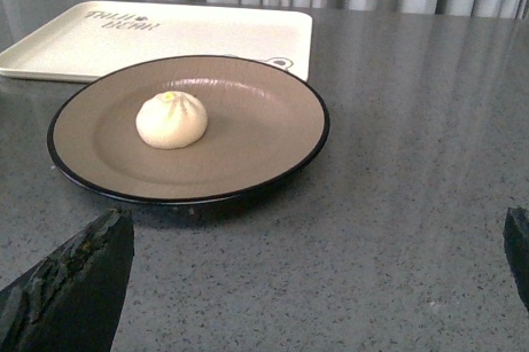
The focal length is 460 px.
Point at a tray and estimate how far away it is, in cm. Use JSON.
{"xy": [96, 38], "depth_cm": 64.9}
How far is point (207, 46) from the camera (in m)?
0.63
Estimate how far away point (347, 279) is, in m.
0.29
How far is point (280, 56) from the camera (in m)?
0.60
